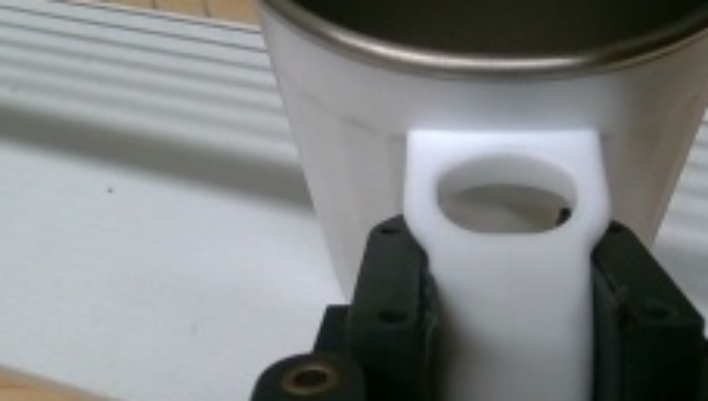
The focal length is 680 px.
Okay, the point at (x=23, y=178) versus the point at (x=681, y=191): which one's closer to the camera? the point at (x=681, y=191)
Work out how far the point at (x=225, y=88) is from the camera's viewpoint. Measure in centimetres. approximately 25.1 cm
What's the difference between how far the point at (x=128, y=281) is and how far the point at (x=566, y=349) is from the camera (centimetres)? approximately 12.5 cm
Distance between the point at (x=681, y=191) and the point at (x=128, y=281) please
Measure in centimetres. approximately 16.4 cm
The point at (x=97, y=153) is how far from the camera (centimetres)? approximately 23.6 cm
